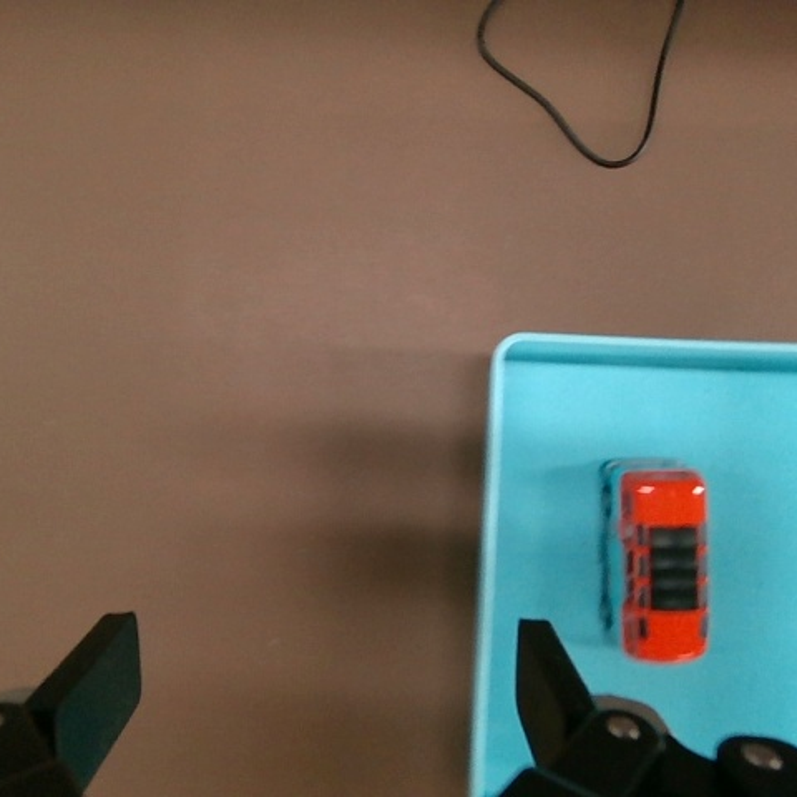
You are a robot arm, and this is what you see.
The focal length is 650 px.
forward gap from fingertips along the approach axis to the bus at (663,567) - 7.7 inches
side shift to align with the bus at (663,567) - 7.0 inches right
tool tip to the box at (488,548) along axis - 7.1 inches
required lateral move for the box at (488,548) - right
